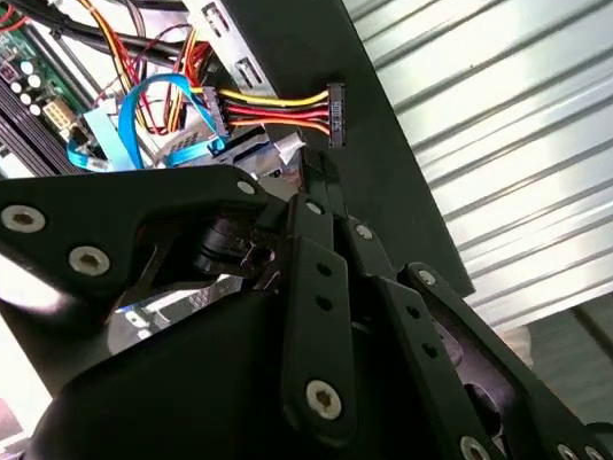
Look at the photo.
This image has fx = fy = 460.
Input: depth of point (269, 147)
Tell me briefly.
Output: Roughly 24.5 centimetres from the viewpoint.
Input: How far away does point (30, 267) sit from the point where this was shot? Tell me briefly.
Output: Depth: 6.3 centimetres.
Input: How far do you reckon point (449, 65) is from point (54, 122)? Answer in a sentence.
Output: It's about 29.7 centimetres.
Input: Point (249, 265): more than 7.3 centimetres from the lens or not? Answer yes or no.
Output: Yes.
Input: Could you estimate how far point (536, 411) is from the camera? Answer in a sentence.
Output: It's about 9.5 centimetres away.
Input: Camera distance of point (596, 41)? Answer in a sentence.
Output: Point (596, 41) sits about 34.0 centimetres away.
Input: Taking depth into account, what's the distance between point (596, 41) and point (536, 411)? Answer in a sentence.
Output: They're about 34.6 centimetres apart.
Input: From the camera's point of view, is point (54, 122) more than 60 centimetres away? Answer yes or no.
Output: No.
